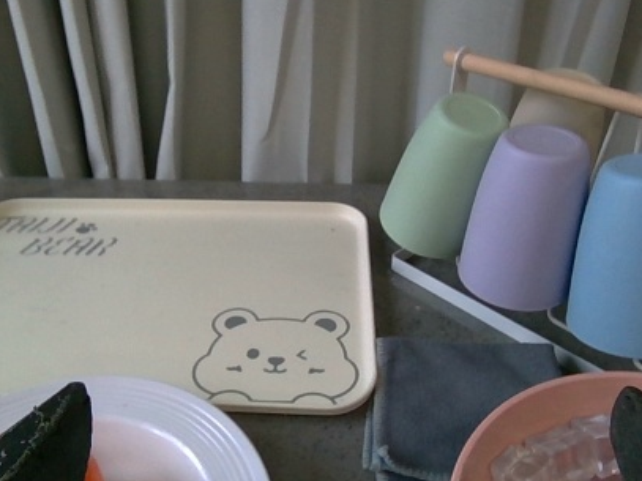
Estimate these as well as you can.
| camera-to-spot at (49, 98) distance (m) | 0.65 |
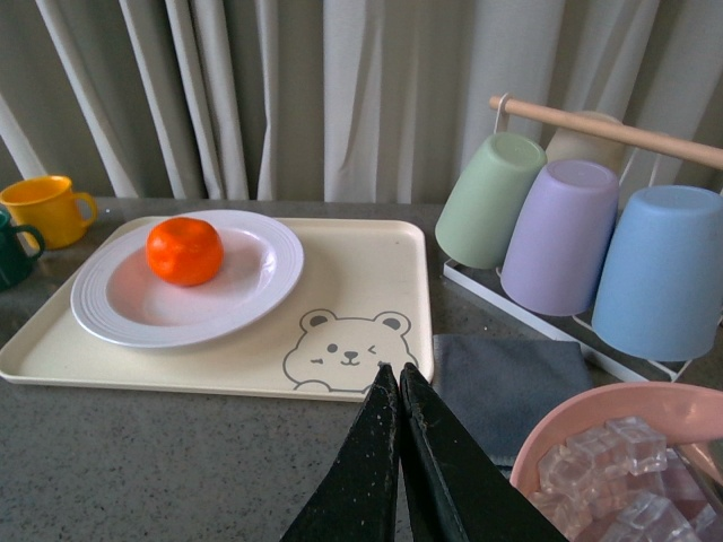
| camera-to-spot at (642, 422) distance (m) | 0.25 |
